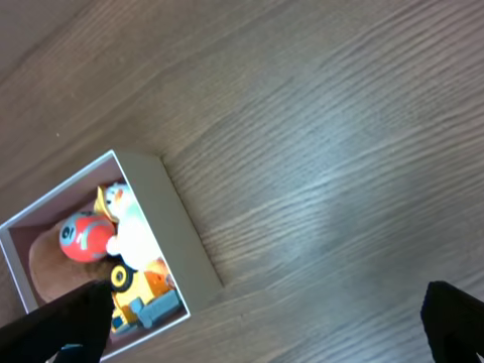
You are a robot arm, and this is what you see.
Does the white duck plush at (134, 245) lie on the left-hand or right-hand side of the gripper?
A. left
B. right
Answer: A
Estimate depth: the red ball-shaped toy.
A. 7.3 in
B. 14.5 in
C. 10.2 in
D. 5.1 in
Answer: B
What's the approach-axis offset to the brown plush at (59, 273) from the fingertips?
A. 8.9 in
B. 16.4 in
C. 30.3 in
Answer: A
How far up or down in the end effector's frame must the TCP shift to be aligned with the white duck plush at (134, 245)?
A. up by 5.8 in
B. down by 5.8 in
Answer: B
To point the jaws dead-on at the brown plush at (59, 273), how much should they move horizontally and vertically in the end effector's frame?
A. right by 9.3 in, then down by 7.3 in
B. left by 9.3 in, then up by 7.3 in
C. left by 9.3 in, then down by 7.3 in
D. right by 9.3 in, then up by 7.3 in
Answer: C
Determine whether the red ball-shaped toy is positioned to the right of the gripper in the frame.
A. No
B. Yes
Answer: A
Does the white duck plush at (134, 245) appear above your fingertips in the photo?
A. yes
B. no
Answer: A
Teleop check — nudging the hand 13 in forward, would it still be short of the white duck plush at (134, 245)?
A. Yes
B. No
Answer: B
